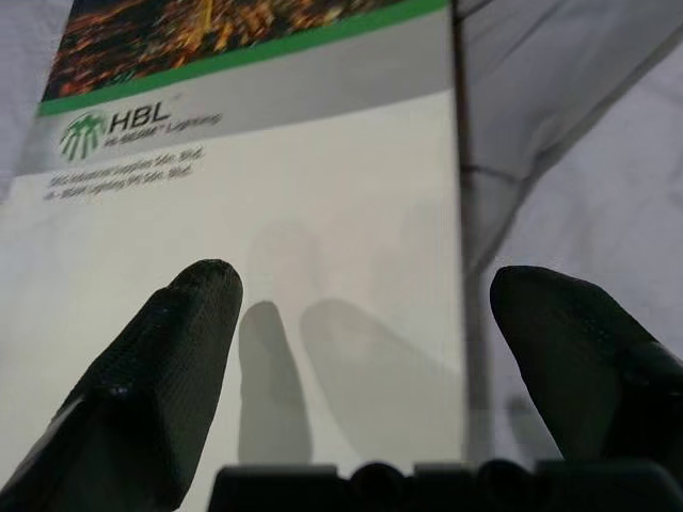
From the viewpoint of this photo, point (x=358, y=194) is 5 in away.
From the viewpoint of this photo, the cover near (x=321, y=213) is 5 in away.
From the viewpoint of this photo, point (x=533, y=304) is 3 in away.
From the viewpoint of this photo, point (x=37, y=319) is 6 in away.
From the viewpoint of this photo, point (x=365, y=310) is 5 in away.
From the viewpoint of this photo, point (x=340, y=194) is 5 in away.
